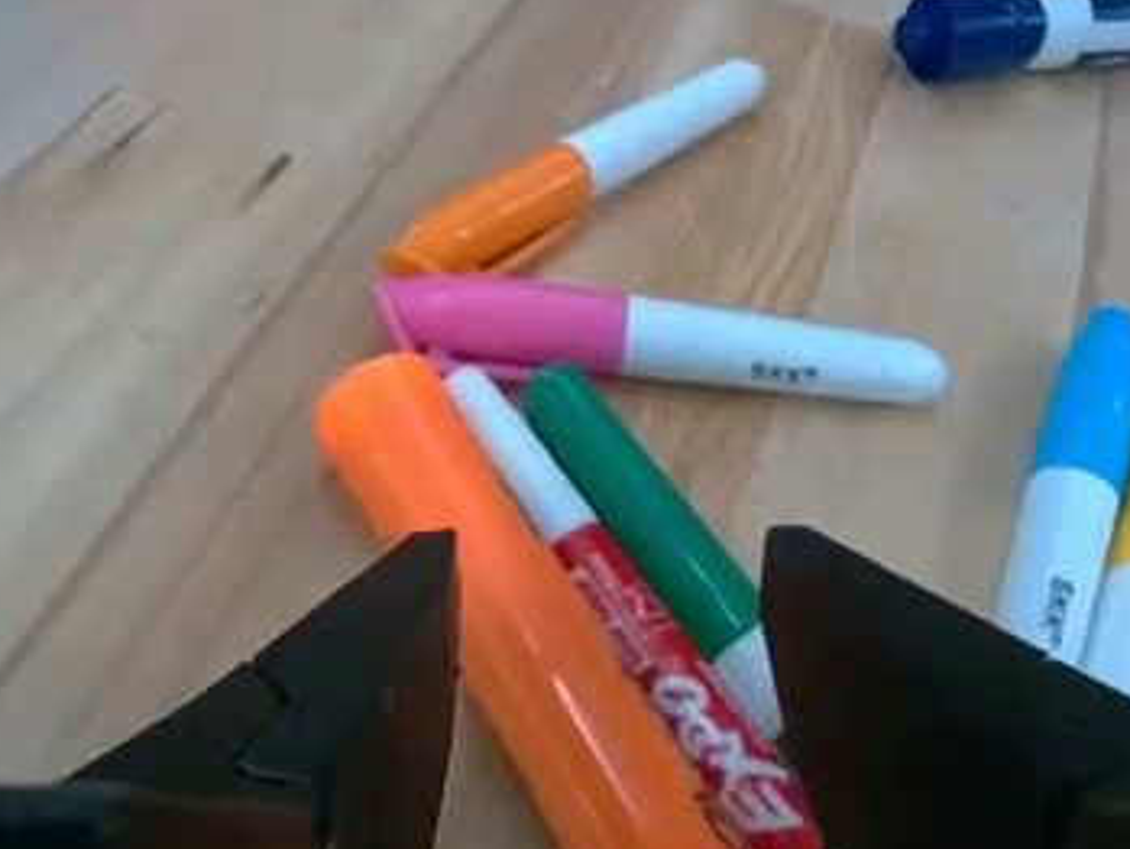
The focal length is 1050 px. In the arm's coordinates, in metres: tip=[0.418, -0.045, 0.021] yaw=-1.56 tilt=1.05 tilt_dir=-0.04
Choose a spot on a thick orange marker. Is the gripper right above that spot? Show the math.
Thick orange marker: pixel (519, 652)
Going straight down, the gripper lands at: (604, 639)
Offset right in the picture: about -0.009 m
Offset up in the picture: about -0.001 m
Picture right, in the arm's axes = (cos(yaw), sin(yaw)) = (cos(-1.56), sin(-1.56)) = (0.011, -1.000)
Picture up, in the arm's axes = (-sin(yaw), cos(yaw)) = (1.000, 0.011)
Move = offset right * picture right + offset up * picture up = -0.009 * (0.011, -1.000) + (-0.001) * (1.000, 0.011) = (-0.001, 0.009) m
Target = tip + move = (0.418, -0.045) + (-0.001, 0.009) = (0.417, -0.036) m
Length of the move = sqrt((-0.001)^2 + 0.009^2) = 0.009 m
Lined up (within 0.02 m)? 0.009 < 0.02, so yes
